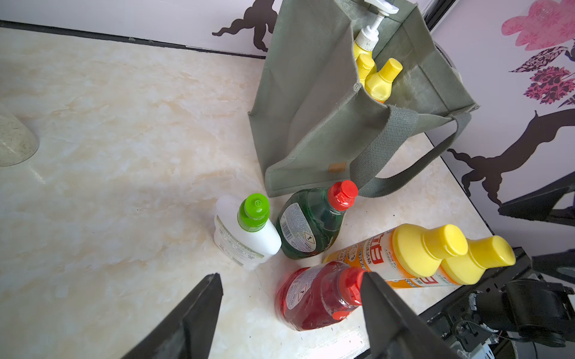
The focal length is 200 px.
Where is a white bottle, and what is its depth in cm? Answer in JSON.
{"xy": [246, 236], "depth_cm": 20.4}
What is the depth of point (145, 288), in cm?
28.1
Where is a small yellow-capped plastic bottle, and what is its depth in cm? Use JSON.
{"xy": [378, 81], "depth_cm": 34.5}
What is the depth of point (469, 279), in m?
0.22
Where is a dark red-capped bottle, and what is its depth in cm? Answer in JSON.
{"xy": [310, 218], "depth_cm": 25.9}
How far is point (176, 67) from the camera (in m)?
0.48
